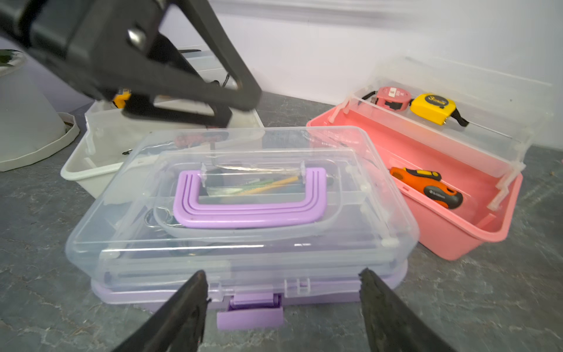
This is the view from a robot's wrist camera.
> Which one's nearer, the spot at pixel column 297, row 94 or the spot at pixel column 381, row 21? Tell me briefly.
The spot at pixel column 381, row 21 is in front.
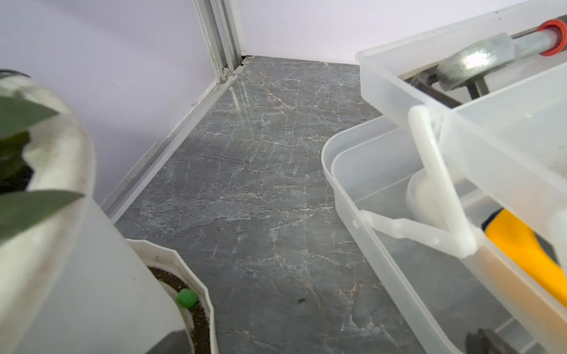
> Which one's nearer, the spot at pixel column 215, row 55 or the spot at pixel column 429, row 81? Tell me briefly.
The spot at pixel column 429, row 81 is in front.
